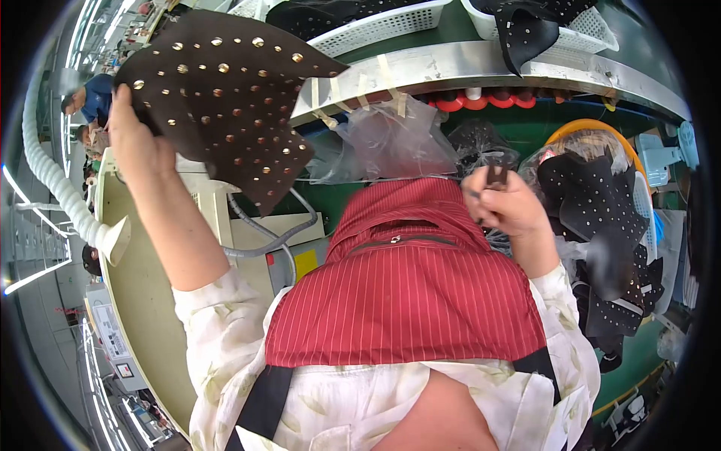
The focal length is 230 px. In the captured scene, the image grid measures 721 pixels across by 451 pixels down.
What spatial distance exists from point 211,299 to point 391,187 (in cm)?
53.5

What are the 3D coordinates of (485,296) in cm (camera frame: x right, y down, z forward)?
(11.9, 6.5, 17.5)

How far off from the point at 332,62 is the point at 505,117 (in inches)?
34.41

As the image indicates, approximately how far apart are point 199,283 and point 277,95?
0.847ft

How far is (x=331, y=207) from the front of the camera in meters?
1.209

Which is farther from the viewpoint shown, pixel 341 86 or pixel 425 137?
pixel 425 137

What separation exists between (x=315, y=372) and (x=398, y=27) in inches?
21.64

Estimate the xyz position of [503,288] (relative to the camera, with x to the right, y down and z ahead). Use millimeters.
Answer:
(139, 60, 175)

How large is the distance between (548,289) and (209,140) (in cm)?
47.4

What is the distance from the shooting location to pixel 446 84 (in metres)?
0.342

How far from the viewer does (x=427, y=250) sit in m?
0.238

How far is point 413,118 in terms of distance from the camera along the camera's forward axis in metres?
0.432

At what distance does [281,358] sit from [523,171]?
575mm

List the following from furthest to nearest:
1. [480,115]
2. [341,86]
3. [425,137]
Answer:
[480,115] > [425,137] > [341,86]

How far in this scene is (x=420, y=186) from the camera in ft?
1.957

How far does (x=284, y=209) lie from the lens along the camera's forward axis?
1.313 m

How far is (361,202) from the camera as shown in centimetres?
64.1

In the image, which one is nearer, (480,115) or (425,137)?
(425,137)

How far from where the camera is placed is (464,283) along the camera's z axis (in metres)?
0.191

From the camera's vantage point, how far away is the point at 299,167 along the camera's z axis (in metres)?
0.387

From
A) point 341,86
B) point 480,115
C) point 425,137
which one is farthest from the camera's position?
point 480,115

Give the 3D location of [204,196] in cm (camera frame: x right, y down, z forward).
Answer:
(-37.5, -6.7, 49.1)
